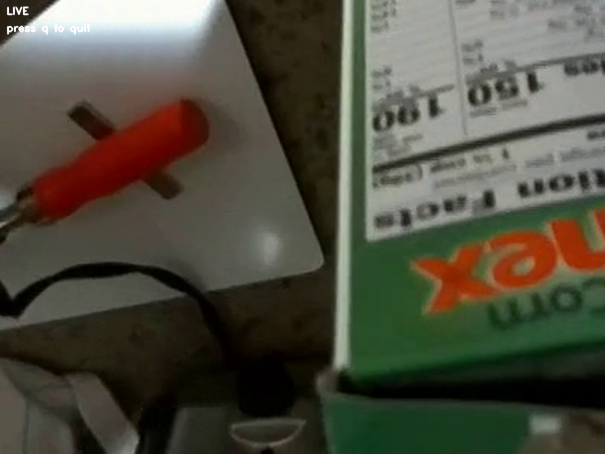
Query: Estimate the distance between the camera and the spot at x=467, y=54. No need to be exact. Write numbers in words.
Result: eighteen centimetres
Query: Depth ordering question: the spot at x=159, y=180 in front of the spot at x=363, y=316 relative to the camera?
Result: no
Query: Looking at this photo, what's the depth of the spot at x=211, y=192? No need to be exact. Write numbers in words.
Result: forty-eight centimetres
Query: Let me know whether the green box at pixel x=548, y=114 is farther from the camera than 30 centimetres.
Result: no
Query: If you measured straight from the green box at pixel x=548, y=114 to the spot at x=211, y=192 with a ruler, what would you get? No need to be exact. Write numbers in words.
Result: thirty-three centimetres
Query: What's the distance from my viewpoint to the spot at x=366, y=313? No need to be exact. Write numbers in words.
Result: fourteen centimetres
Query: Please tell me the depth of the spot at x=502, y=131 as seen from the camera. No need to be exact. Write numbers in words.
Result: sixteen centimetres
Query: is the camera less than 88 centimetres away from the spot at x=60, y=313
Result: yes
